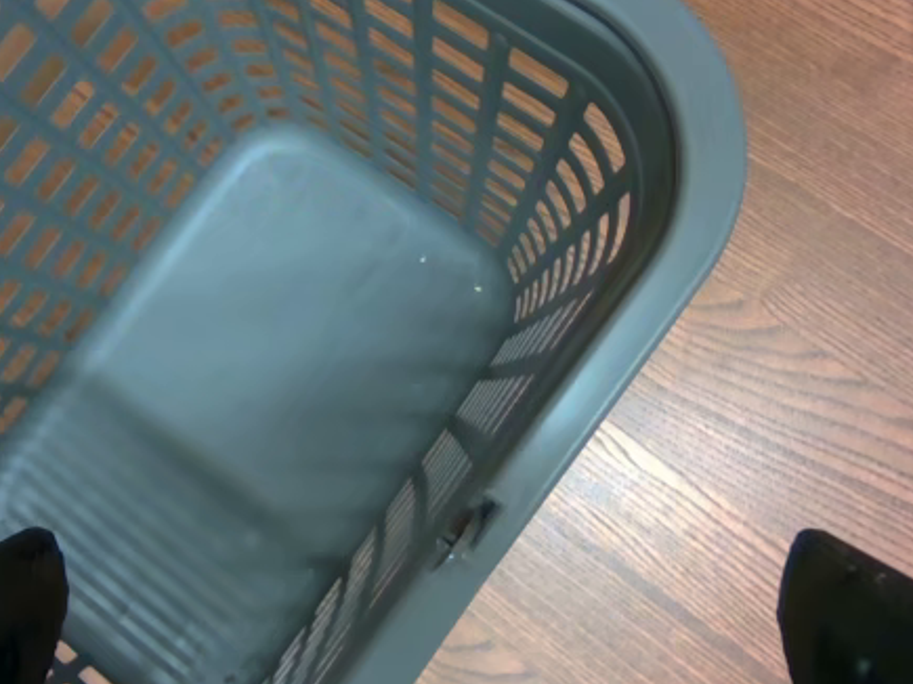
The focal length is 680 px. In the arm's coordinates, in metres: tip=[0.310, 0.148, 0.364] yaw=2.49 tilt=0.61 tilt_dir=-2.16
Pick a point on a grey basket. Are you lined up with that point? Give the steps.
Grey basket: at (429, 124)
Spot straight below the gripper: (433, 465)
Gap right in the image ~ -0.001 m
Gap up in the image ~ 0.175 m
Image right, in the arm's axes = (cos(yaw), sin(yaw)) = (cos(2.49), sin(2.49)) = (-0.795, 0.606)
Image up, in the arm's axes = (-sin(yaw), cos(yaw)) = (-0.606, -0.795)
Move = gap right * image right + gap up * image up = -0.001 * (-0.795, 0.606) + 0.175 * (-0.606, -0.795) = (-0.105, -0.140) m
Target = tip + move = (0.310, 0.148) + (-0.105, -0.140) = (0.205, 0.008) m
Length of the move = sqrt((-0.105)**2 + (-0.140)**2) = 0.175 m
Lined up (within 0.02 m)? 0.175 >= 0.02, so no
